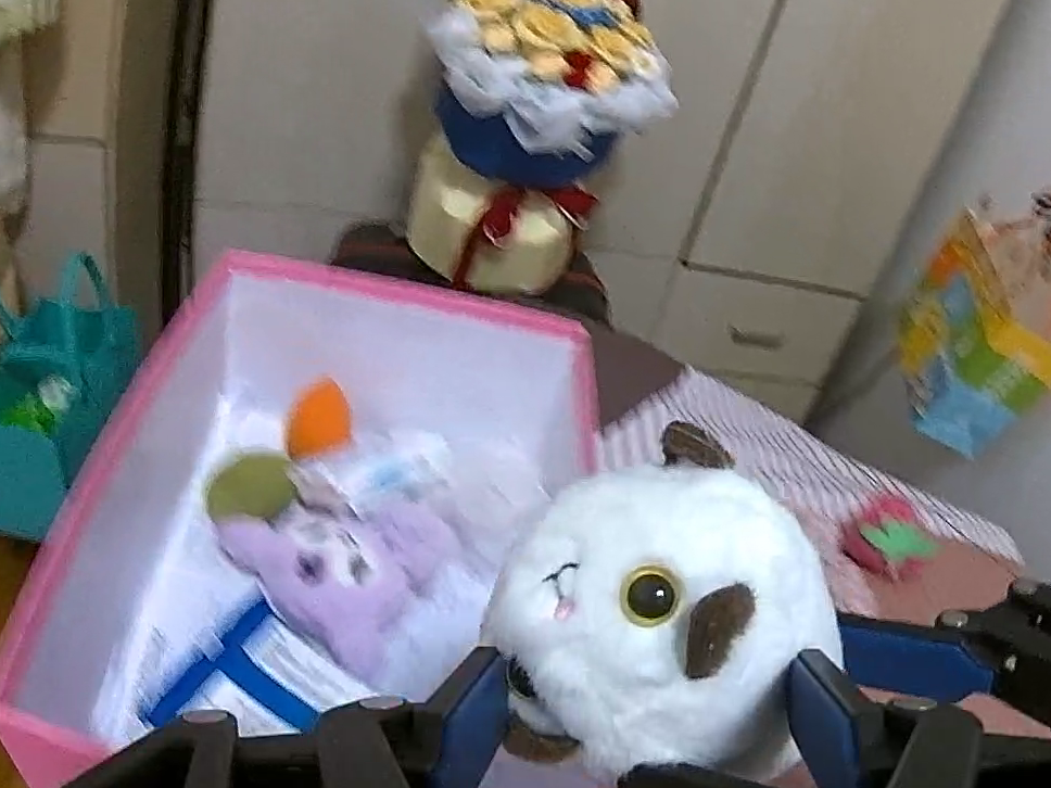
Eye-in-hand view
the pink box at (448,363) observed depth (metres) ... 0.43
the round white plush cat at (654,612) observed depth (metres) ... 0.14
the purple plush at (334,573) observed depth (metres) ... 0.34
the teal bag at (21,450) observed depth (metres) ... 0.72
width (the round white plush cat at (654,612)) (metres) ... 0.07
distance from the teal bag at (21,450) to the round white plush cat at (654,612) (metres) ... 0.91
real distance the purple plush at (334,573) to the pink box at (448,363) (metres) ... 0.14
